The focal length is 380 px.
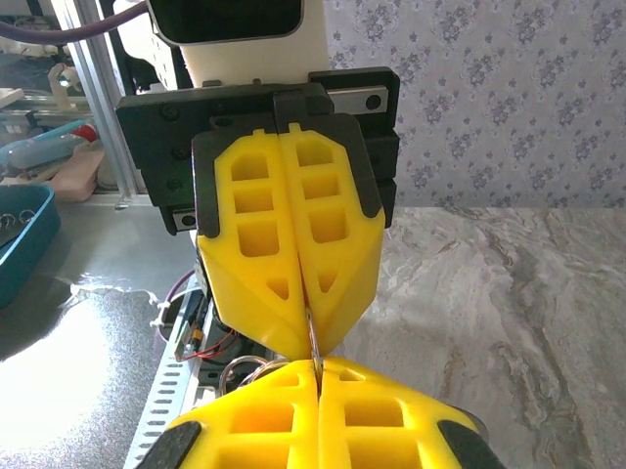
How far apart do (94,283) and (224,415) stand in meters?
0.548

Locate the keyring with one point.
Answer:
(316, 342)

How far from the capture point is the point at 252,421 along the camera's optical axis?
0.239ft

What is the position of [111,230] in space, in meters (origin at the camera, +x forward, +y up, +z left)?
(0.627, 0.008, 0.336)

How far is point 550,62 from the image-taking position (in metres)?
0.599

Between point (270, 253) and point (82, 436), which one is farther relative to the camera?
point (82, 436)

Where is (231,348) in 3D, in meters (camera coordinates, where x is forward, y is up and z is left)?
(0.439, -0.131, 0.096)

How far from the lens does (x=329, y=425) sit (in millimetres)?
63

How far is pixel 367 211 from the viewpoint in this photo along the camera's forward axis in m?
0.103

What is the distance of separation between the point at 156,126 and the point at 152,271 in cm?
47.0

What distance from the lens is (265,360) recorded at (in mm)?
430

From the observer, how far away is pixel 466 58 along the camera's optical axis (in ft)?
1.948

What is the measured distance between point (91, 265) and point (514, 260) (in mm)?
635

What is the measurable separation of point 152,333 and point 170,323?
0.025 metres

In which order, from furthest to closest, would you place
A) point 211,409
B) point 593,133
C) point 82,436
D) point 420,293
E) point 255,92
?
point 593,133
point 420,293
point 82,436
point 255,92
point 211,409

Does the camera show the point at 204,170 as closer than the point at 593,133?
Yes

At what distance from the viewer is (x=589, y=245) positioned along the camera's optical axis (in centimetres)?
61.2

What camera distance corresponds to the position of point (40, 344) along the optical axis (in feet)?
1.480
